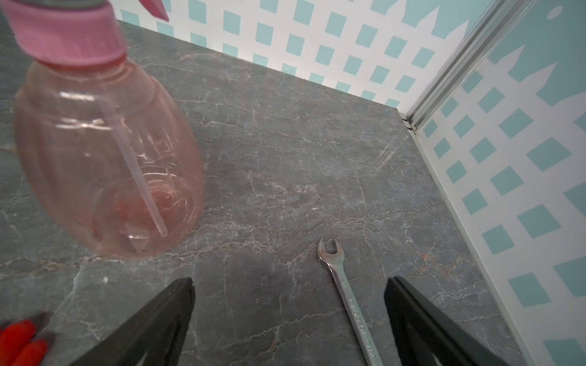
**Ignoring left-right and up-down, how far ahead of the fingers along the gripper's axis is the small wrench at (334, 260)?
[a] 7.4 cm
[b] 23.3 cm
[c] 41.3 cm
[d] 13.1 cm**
a

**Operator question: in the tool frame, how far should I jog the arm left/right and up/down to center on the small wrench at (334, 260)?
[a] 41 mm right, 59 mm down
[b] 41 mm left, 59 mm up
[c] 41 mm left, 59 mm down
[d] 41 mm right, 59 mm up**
a

